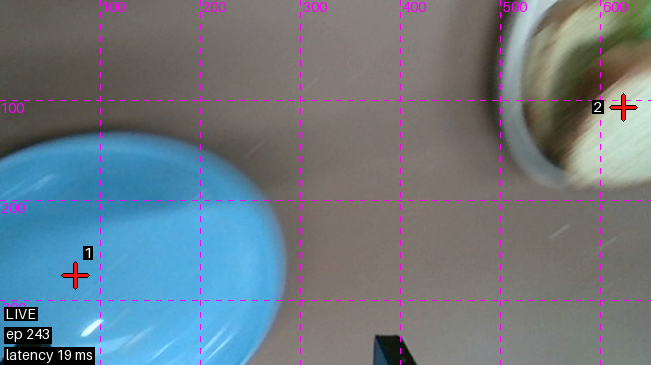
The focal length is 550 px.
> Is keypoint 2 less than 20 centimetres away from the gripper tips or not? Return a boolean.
false
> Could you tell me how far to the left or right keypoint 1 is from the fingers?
left: 8.4 centimetres
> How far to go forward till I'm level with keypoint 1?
12.9 centimetres
